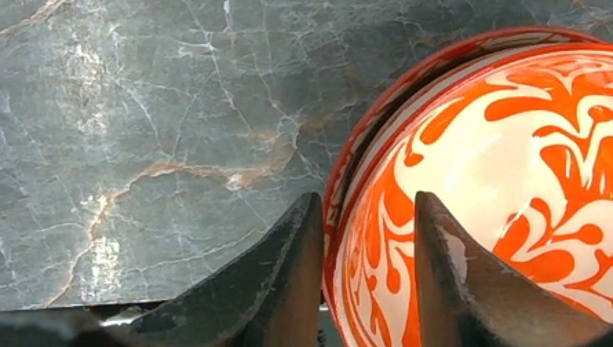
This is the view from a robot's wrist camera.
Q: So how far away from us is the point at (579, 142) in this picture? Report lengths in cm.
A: 17.4 centimetres
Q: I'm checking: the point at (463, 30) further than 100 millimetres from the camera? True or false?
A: true
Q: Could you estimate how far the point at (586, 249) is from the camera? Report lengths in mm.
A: 181 millimetres
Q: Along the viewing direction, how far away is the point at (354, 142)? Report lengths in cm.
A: 14.7 centimetres
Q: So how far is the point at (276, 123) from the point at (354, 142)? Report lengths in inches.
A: 2.6 inches
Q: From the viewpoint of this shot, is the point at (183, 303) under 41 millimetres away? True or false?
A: false
